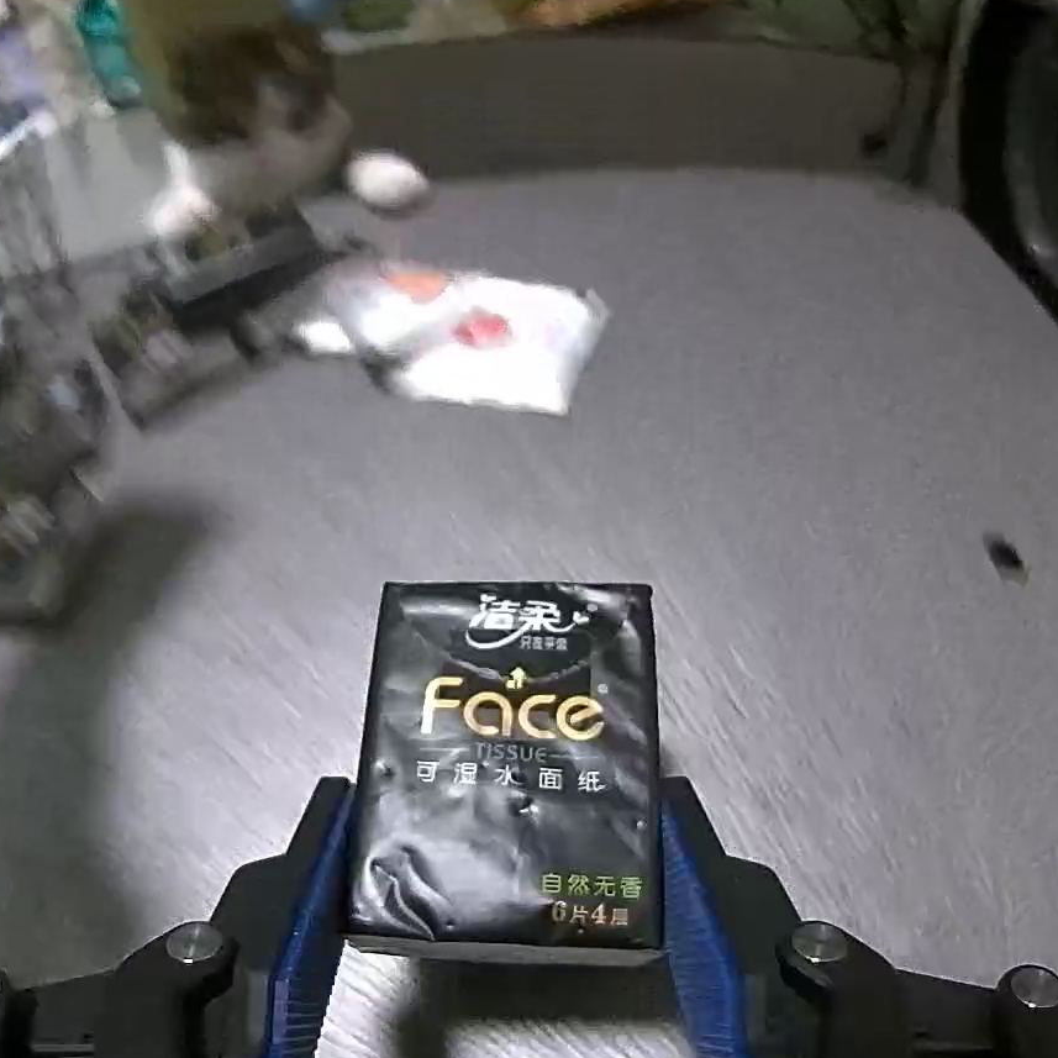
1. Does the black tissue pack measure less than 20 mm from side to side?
no
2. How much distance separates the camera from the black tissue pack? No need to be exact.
roughly 105 mm
